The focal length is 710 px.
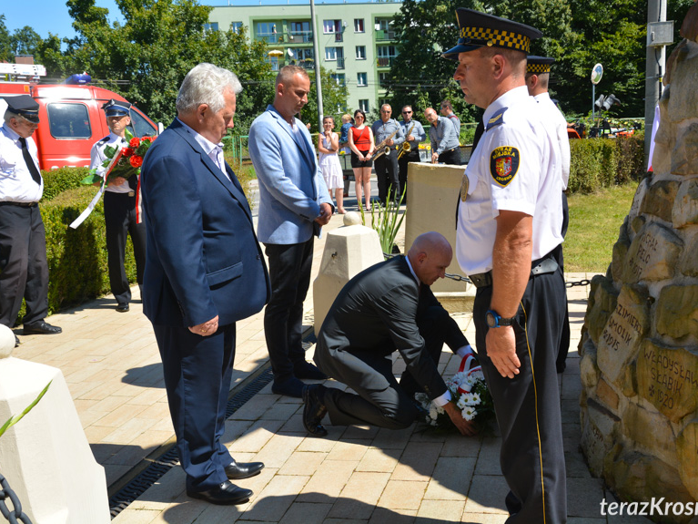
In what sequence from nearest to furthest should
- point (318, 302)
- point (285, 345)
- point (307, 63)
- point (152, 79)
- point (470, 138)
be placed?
point (285, 345), point (318, 302), point (470, 138), point (152, 79), point (307, 63)

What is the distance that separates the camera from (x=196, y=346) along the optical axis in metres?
3.33

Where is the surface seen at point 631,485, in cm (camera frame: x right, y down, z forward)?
(120, 95, 300)

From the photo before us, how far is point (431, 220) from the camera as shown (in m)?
6.47

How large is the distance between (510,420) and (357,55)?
7576 cm

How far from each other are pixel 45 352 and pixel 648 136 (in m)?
7.26

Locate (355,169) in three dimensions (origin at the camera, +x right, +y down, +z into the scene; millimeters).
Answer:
(125, -1789, 13773)

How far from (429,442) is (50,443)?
7.41ft

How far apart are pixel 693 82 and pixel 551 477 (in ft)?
5.32

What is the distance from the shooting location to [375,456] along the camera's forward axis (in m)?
3.84

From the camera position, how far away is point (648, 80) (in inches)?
353

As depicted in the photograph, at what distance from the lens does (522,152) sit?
2311mm

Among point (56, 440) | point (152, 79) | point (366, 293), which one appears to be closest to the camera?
point (56, 440)

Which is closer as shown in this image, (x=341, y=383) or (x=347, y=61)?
(x=341, y=383)

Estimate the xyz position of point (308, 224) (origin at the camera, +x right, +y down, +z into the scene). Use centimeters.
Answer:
(-27, -25, 473)

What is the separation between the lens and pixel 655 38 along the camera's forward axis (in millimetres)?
8208

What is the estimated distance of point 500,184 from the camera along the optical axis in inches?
90.5

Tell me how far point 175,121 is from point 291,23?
3118 inches

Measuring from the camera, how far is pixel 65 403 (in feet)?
7.97

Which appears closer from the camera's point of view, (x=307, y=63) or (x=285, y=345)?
(x=285, y=345)

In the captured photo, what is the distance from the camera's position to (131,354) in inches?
234

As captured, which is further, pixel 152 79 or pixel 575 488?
pixel 152 79

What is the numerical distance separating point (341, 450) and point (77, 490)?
5.84 feet
